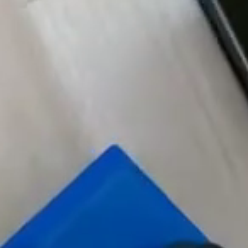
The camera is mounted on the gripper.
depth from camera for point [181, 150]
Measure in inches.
4.9 inches
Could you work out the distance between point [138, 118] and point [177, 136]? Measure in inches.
0.4 inches
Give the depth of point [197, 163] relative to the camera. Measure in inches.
4.9 inches
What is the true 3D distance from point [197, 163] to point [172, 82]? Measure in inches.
0.8 inches
